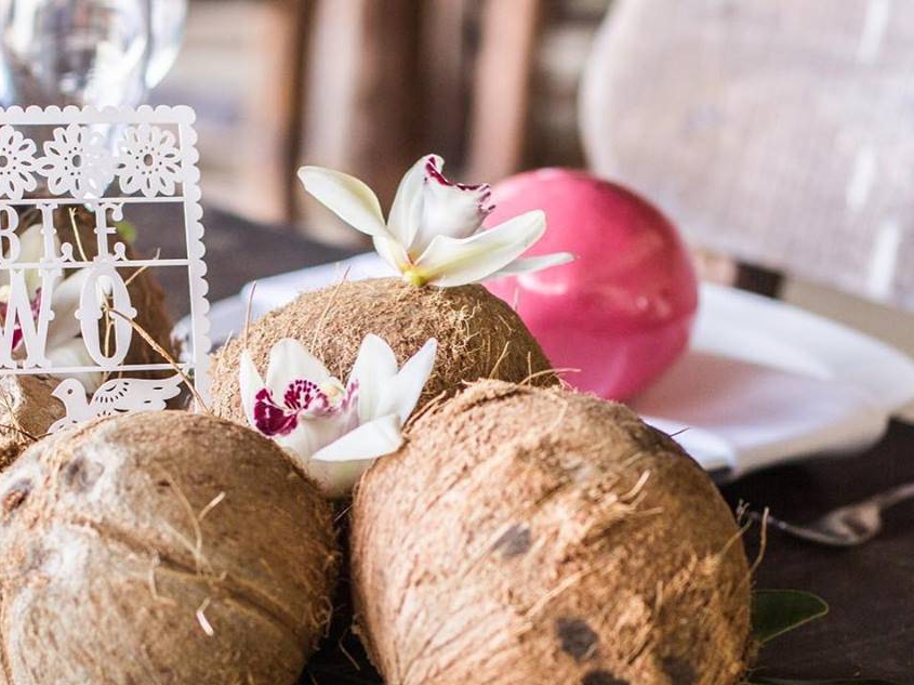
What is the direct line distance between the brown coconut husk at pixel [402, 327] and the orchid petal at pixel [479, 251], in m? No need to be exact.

Looks like 0.03 metres.

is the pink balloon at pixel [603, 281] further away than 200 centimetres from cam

No

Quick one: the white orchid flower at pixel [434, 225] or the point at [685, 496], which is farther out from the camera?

The white orchid flower at pixel [434, 225] is deeper.

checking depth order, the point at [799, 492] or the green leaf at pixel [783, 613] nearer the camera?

The green leaf at pixel [783, 613], I think.

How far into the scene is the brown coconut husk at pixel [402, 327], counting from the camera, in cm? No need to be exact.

61 centimetres, roughly.

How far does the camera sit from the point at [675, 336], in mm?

868 millimetres.

